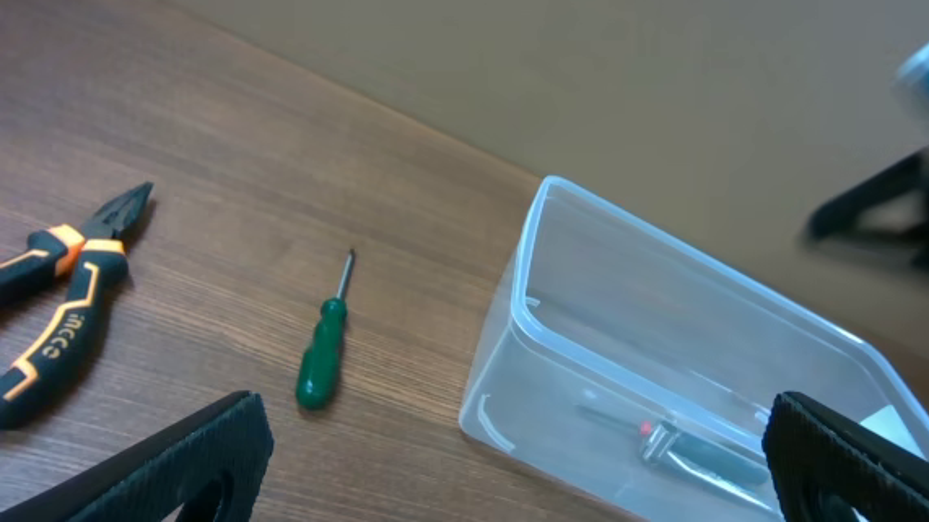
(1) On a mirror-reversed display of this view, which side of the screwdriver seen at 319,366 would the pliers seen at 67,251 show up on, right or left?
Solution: right
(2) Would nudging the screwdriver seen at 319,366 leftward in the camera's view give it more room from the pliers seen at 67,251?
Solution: no
